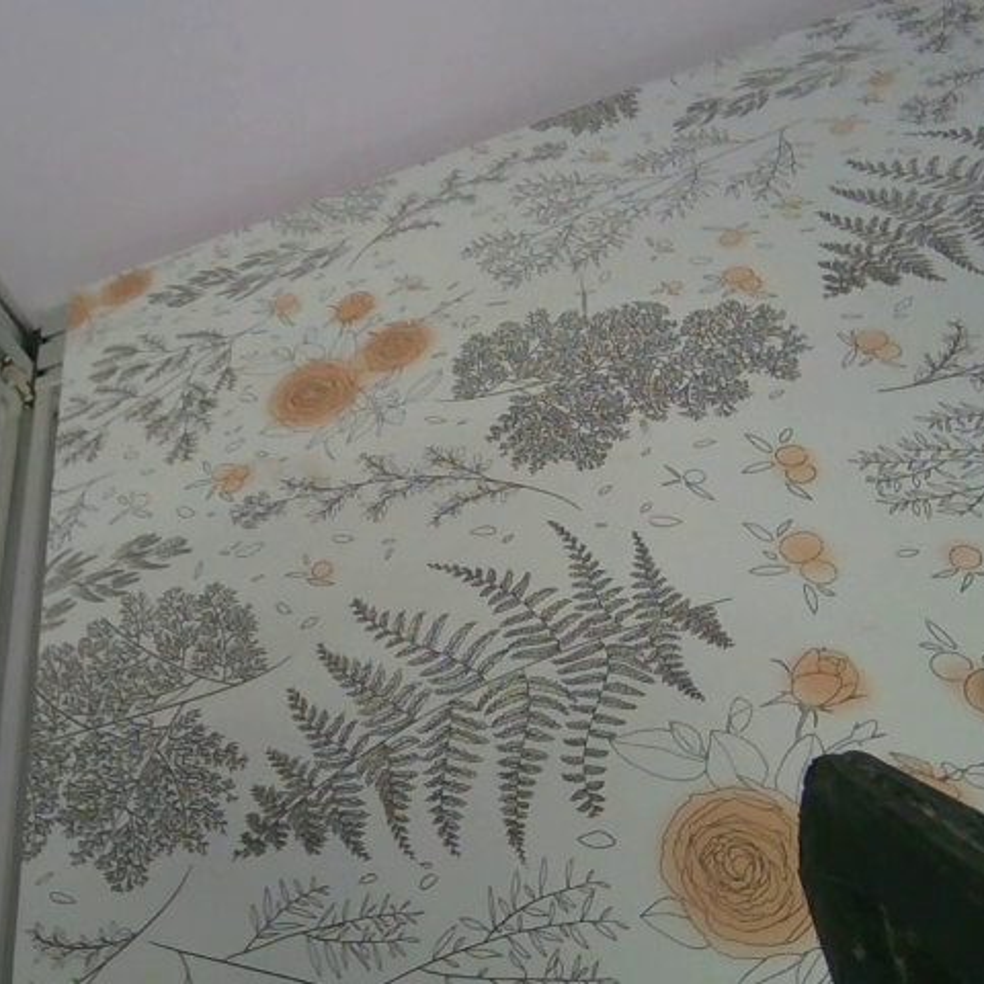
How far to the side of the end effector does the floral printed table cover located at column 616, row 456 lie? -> It's 3.3 in to the right.
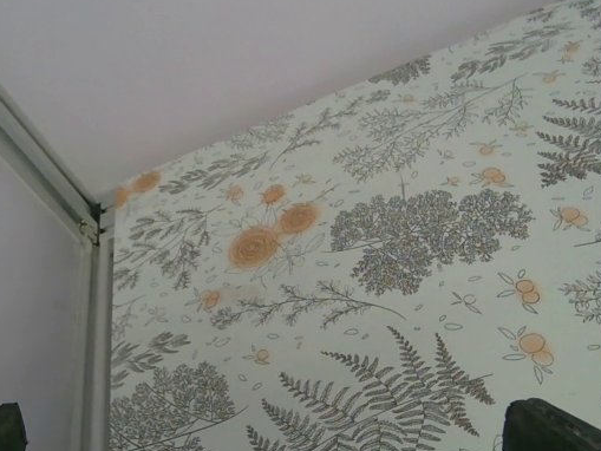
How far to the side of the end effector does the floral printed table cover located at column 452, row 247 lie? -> It's 4.9 in to the right.
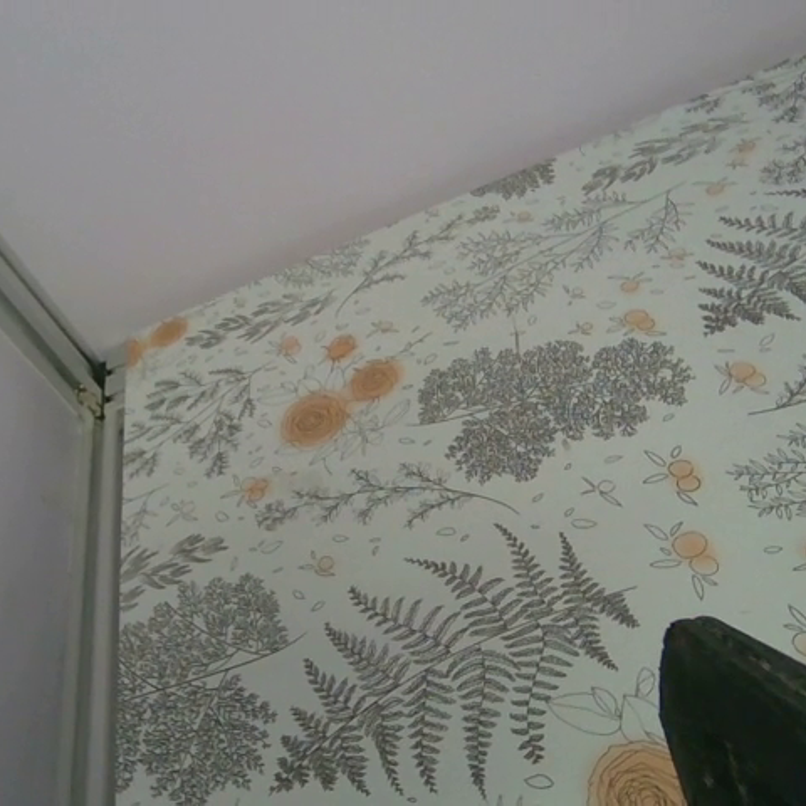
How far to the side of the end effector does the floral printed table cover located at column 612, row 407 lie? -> It's 5.6 in to the right.
